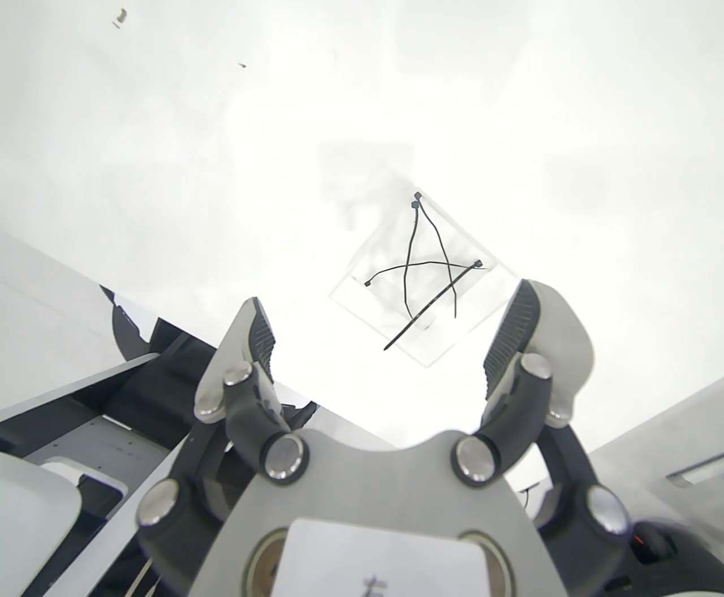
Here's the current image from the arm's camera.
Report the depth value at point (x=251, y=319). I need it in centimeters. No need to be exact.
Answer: Around 11 cm.
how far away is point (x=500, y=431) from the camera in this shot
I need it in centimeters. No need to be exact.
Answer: Roughly 6 cm.
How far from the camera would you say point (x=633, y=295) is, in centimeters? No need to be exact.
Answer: Around 20 cm.
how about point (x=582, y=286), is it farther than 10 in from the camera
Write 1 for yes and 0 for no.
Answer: 0
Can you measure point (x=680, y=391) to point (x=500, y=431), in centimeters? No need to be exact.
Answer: I'd say 29 cm.
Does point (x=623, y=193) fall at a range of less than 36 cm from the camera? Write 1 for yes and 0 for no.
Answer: 1
